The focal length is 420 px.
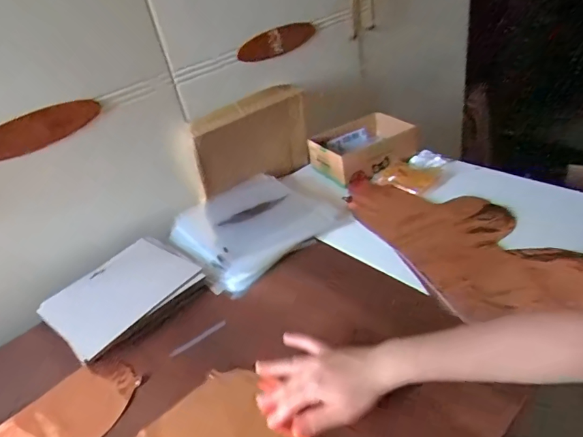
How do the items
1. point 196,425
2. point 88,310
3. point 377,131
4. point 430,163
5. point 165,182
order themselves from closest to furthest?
point 196,425 < point 88,310 < point 165,182 < point 430,163 < point 377,131

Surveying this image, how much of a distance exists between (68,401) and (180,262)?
24.1cm

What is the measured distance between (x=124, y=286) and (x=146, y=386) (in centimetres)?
18.3

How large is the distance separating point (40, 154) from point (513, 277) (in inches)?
29.07

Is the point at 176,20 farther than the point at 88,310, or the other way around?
the point at 176,20

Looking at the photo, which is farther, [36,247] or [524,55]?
[36,247]

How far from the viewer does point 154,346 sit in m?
0.577

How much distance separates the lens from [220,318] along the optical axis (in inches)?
24.20

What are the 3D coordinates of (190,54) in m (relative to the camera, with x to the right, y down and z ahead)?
(-0.211, -0.341, 0.876)

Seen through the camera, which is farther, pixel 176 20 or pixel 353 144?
pixel 353 144

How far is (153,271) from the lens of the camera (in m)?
0.672

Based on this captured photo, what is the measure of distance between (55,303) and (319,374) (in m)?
0.436

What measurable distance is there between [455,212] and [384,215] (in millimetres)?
125

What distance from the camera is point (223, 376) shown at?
0.506m

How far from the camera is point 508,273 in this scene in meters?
0.612

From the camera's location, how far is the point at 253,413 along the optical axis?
0.473 m

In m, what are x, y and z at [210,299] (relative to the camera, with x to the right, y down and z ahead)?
(-0.121, 0.121, 0.628)

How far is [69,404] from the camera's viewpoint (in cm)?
52.3

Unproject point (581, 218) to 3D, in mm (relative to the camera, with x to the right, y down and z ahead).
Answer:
(523, 1, 759)

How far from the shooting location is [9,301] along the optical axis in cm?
69.8

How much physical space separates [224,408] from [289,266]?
234 millimetres

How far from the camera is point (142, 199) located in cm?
77.7

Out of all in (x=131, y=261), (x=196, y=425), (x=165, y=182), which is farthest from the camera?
(x=165, y=182)
